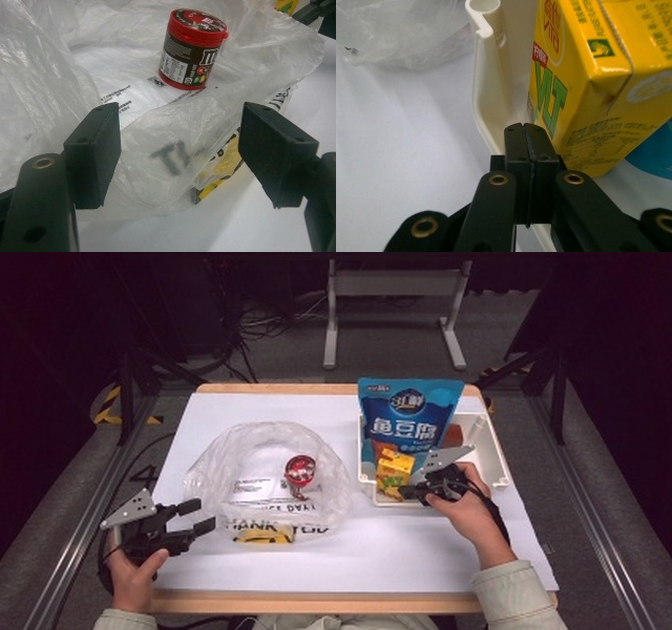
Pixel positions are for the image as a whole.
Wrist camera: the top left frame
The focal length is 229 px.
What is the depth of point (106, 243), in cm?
14.8
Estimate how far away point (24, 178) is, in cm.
6.6
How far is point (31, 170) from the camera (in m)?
0.070
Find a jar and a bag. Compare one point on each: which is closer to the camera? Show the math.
Jar: pixel (190, 49), depth ≈ 24.2 cm
Bag: pixel (47, 67), depth ≈ 10.0 cm
Compare the depths: 10.0 < 24.2
Closer to the camera: bag
